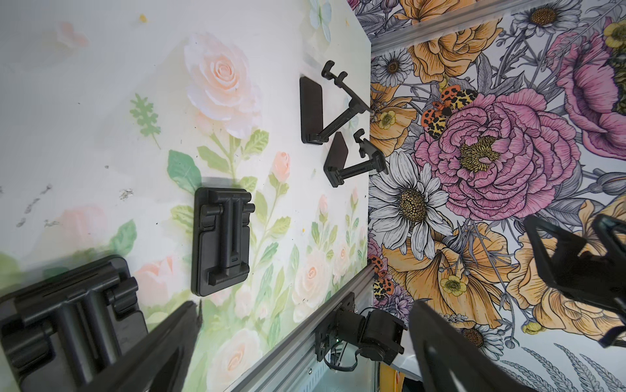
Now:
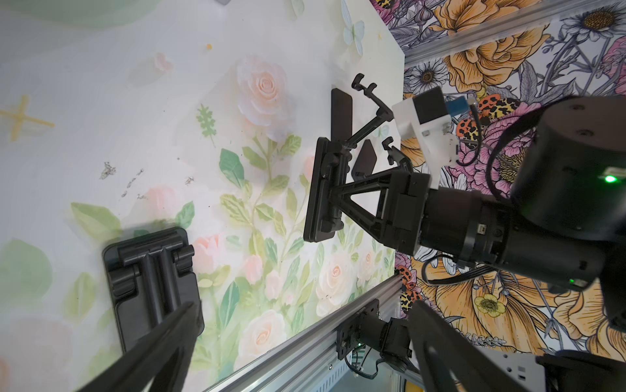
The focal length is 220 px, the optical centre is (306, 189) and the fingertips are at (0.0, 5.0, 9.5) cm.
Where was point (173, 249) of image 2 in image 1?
[105, 288]
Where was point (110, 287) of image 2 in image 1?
[7, 358]
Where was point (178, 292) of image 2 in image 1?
[118, 340]
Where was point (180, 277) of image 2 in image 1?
[120, 320]
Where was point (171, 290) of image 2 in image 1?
[105, 341]
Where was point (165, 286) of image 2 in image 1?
[96, 338]
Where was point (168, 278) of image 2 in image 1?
[99, 326]
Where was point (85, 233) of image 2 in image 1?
out of view
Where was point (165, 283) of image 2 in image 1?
[96, 333]
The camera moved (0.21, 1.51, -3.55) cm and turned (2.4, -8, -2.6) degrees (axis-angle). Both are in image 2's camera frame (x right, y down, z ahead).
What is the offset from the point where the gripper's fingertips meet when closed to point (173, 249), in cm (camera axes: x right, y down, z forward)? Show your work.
In image 1: (105, 288)
Lens distortion: small
Corrected for the turn = (105, 288) rotated by (-2.4, 8, 2.6) degrees = (149, 280)
Shift in y = 280 - 249 = 31 px
Pixels from centre = 280 - 189 = 91 px
Depth = (focal length * move down - pixels from centre * move ahead) / shift = (220 * 1.51 - 91 * (-3.55)) / 31 = (332.2 - (-323.05)) / 31 = 655.25 / 31 = 21.1 cm
Right of the camera ~ -12.8 cm
Down from the camera ~ 5.4 cm
From the fingertips = (right, down, depth) - fingertips = (-12.8, 5.4, 21.1) - (0.0, 5.0, 9.5) = (-12.8, 0.4, 11.6) cm
Between the fingers? no
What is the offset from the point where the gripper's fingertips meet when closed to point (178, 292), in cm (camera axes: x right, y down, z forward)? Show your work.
In image 1: (118, 340)
Lens distortion: small
Corrected for the turn = (118, 340) rotated by (-2.4, 8, 2.6) degrees = (156, 330)
Shift in y = 330 - 292 = 38 px
Pixels from centre = 330 - 189 = 141 px
Depth = (focal length * move down - pixels from centre * move ahead) / shift = (220 * 1.51 - 141 * (-3.55)) / 38 = (332.2 - (-500.55)) / 38 = 832.75 / 38 = 21.9 cm
Right of the camera ~ -12.7 cm
Down from the camera ~ 9.6 cm
From the fingertips = (right, down, depth) - fingertips = (-12.7, 9.6, 21.9) - (0.0, 5.0, 9.5) = (-12.7, 4.6, 12.4) cm
Between the fingers? no
